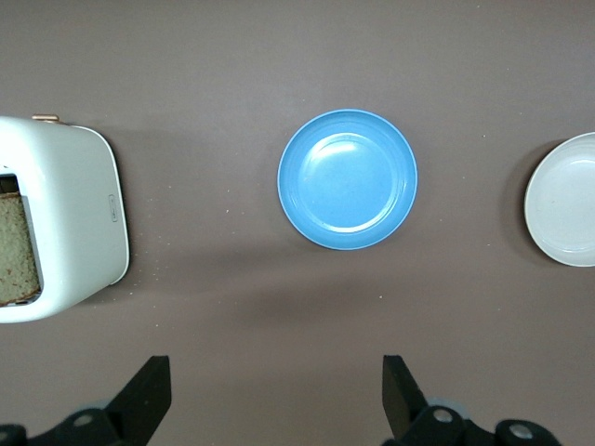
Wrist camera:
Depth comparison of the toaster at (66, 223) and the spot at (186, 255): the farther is the spot at (186, 255).
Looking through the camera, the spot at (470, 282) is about 56.0 centimeters away.
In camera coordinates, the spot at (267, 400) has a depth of 58.6 centimeters.
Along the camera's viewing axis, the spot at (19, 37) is 49.4 centimeters out.
